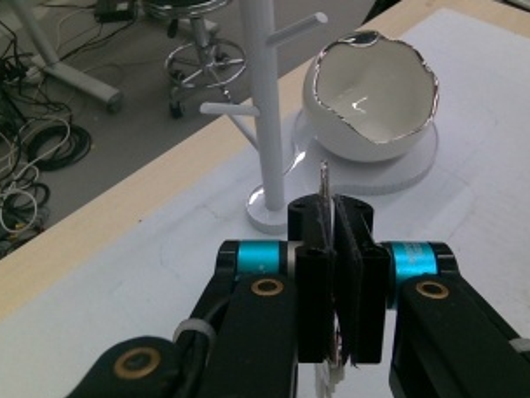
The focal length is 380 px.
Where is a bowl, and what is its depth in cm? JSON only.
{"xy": [368, 95], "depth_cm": 43.3}
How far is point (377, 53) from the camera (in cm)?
39.6
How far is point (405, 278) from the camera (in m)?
0.082
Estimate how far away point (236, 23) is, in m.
1.855
